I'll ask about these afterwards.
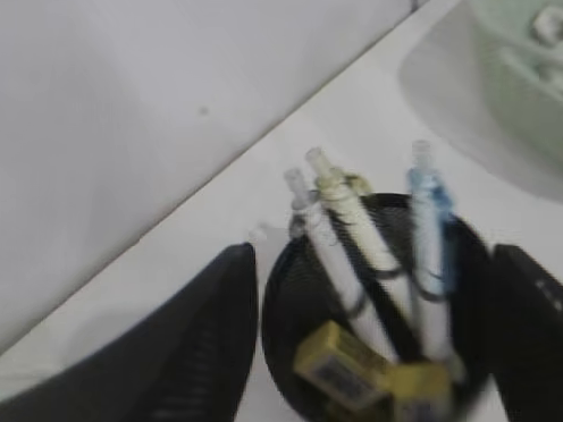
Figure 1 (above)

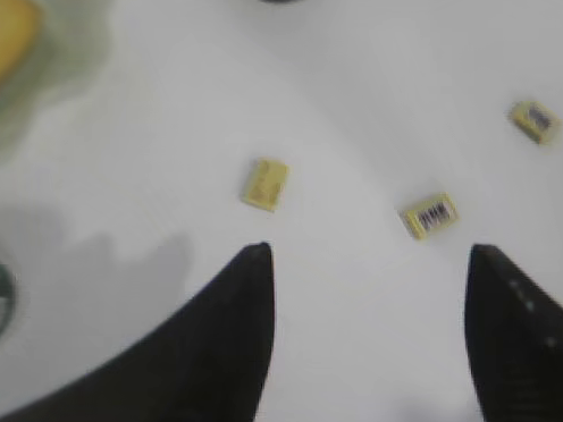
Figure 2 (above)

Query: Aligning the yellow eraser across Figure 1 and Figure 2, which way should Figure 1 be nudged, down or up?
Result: up
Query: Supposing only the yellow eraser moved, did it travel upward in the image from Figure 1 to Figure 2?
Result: yes
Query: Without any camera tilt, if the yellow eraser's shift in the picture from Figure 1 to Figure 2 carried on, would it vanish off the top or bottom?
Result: top
